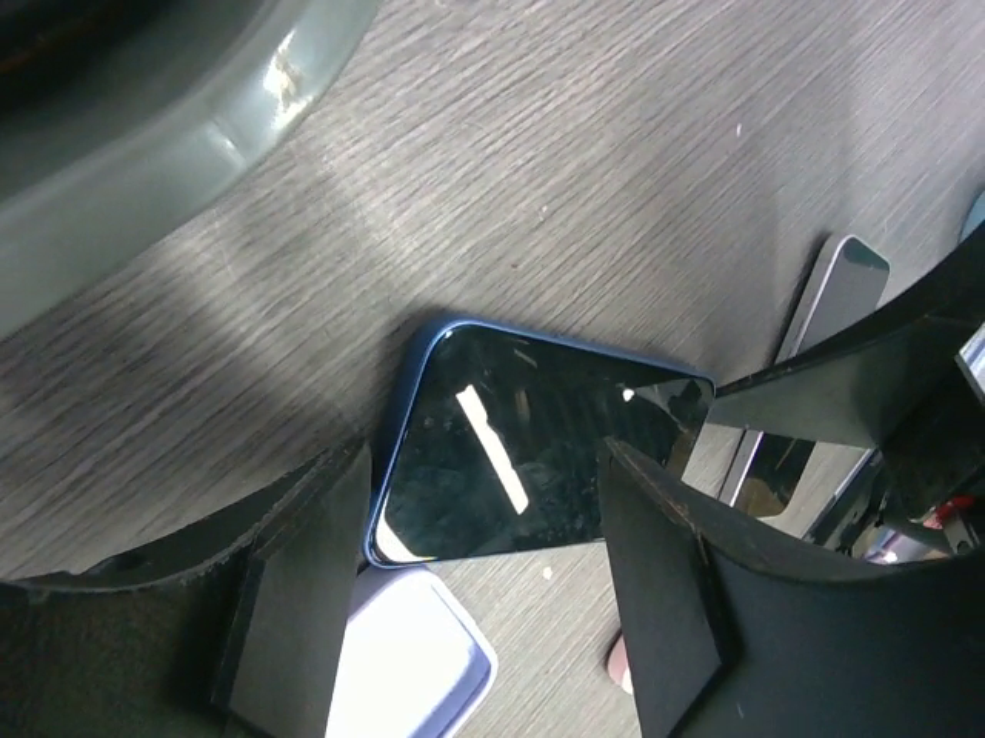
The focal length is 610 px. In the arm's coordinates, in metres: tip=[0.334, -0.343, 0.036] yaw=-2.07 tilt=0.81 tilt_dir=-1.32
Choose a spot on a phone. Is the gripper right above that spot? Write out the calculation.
Phone: at (524, 462)
Where the gripper would land: (451, 428)
Error right in the image ~ 0.025 m
Error up in the image ~ -0.019 m
Image right, in the arm's axes = (cos(yaw), sin(yaw)) = (cos(-2.07), sin(-2.07)) = (-0.479, -0.878)
Image up, in the arm's axes = (-sin(yaw), cos(yaw)) = (0.878, -0.479)
Move = error right * image right + error up * image up = 0.025 * (-0.479, -0.878) + (-0.019) * (0.878, -0.479) = (-0.029, -0.013) m
New position = tip + move = (0.334, -0.343) + (-0.029, -0.013) = (0.305, -0.356) m
Length of the move = sqrt((-0.029)**2 + (-0.013)**2) = 0.032 m
Lined up (within 0.02 m)? 0.032 >= 0.02, so no
